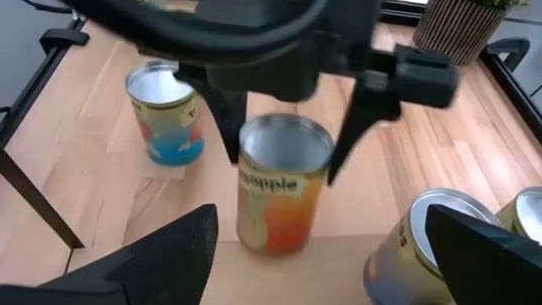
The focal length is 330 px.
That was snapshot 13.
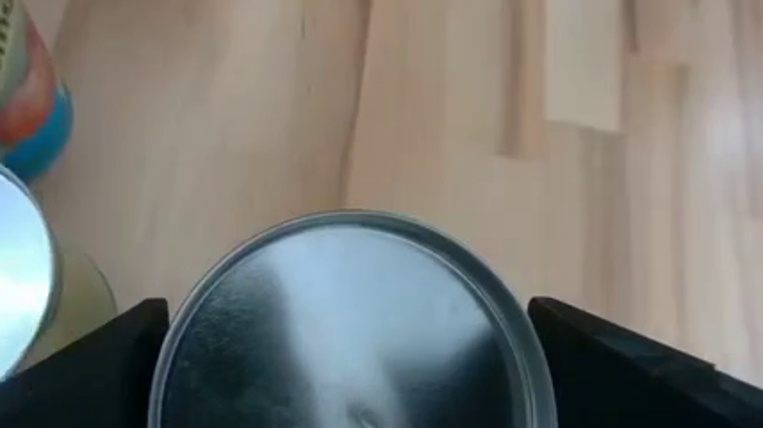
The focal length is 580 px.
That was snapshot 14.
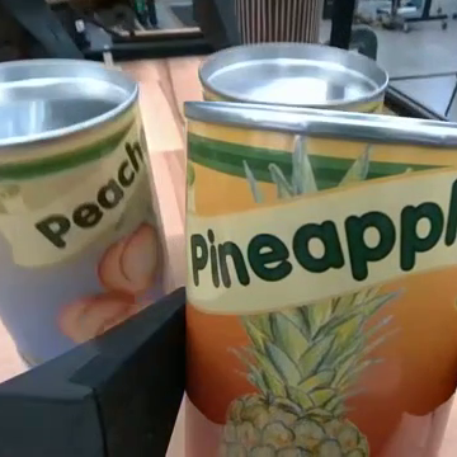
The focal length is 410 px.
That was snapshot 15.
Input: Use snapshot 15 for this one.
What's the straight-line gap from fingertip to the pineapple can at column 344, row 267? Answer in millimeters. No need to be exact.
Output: 42 mm away.
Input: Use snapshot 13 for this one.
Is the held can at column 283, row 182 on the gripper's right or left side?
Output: Left for the held can at column 283, row 182.
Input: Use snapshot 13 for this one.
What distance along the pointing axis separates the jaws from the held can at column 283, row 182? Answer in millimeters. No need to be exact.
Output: 105 mm or so.
